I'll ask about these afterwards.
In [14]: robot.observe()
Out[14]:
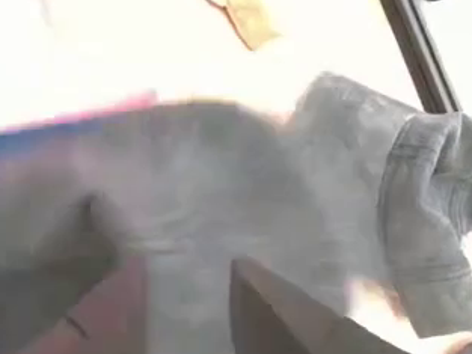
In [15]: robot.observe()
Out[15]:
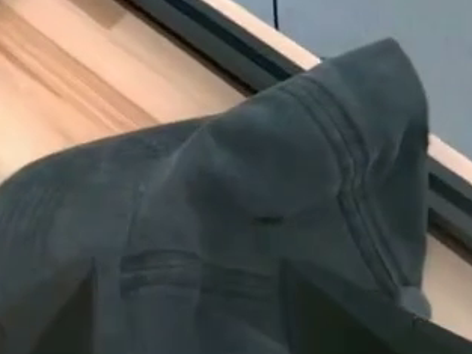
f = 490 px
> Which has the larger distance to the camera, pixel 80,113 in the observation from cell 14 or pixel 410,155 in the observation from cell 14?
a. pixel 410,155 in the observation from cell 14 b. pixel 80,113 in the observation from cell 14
a
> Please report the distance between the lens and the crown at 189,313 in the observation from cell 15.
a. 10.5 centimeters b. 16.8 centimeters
b
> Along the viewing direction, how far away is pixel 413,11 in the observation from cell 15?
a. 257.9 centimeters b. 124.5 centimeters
b
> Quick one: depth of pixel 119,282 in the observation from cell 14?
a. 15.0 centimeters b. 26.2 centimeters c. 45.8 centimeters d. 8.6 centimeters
d
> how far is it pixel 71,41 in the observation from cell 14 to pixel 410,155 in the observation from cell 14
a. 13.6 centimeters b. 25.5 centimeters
b
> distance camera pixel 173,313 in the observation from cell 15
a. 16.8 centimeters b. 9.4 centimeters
a
